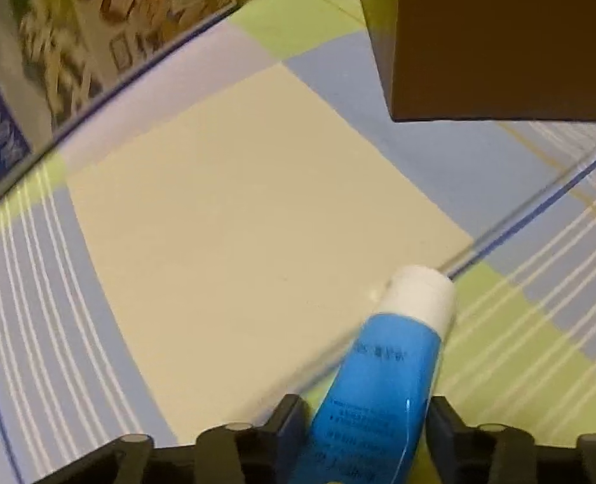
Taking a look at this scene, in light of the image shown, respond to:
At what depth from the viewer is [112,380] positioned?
6.99 inches

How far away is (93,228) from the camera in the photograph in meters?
0.223

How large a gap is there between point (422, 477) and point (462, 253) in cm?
9.7

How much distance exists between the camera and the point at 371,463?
0.126m

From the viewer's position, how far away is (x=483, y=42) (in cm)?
19.9

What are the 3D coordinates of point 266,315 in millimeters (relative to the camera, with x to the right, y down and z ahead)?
(-13, 29, 188)

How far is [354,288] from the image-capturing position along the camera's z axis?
191mm

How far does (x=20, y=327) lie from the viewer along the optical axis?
0.640ft

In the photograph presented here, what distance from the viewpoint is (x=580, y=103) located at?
0.740ft

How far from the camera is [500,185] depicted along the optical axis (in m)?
0.215

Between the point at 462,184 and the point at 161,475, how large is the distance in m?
0.186

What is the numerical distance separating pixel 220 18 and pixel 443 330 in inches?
11.14

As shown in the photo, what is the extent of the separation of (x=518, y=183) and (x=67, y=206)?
9.18 inches

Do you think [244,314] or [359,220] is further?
[359,220]

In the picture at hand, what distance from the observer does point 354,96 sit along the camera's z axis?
259 millimetres

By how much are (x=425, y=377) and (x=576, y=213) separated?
5.07 inches

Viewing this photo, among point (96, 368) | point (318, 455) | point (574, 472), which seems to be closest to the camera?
point (574, 472)

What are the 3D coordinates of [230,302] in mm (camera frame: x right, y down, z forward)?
(-28, 24, 193)

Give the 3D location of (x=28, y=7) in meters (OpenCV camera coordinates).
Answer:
(-0.145, -0.125, 0.198)

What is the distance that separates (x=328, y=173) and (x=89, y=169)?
0.134 metres

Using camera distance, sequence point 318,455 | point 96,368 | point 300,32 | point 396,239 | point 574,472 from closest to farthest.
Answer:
1. point 574,472
2. point 318,455
3. point 96,368
4. point 396,239
5. point 300,32

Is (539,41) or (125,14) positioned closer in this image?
(539,41)

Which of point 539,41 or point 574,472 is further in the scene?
point 539,41
